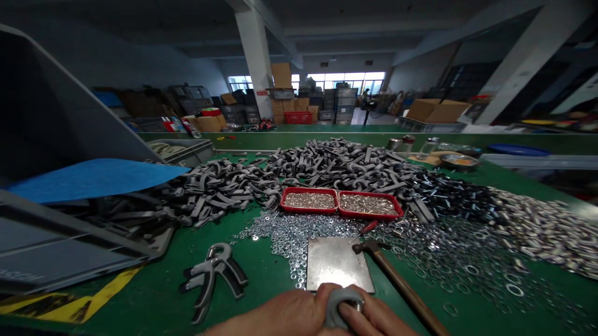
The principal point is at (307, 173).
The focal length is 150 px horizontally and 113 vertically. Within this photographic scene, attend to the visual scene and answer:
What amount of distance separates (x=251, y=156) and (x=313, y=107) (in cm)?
381.8

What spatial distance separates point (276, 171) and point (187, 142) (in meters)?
0.811

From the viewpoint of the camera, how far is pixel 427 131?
1.524 metres

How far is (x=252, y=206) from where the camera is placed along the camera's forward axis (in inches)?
22.76

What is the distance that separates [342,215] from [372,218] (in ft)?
0.318

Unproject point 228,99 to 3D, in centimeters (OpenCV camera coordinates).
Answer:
(-223.7, -278.0, 410.1)

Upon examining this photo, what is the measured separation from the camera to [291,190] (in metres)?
0.571

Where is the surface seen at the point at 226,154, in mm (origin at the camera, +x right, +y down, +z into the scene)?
(-575, -183, 1033)

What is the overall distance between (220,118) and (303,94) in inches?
267.82

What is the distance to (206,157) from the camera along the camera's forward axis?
1018mm

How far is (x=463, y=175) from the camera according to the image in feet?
2.554

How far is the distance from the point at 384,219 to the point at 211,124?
1964mm

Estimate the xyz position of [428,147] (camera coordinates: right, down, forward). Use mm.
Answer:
(754, -218, 910)

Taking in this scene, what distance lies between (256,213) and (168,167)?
0.383m

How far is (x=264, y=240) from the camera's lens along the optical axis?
0.440 m

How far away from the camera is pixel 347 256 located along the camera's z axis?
0.382 m

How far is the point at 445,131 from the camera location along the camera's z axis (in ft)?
5.043

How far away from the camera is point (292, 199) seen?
557 millimetres
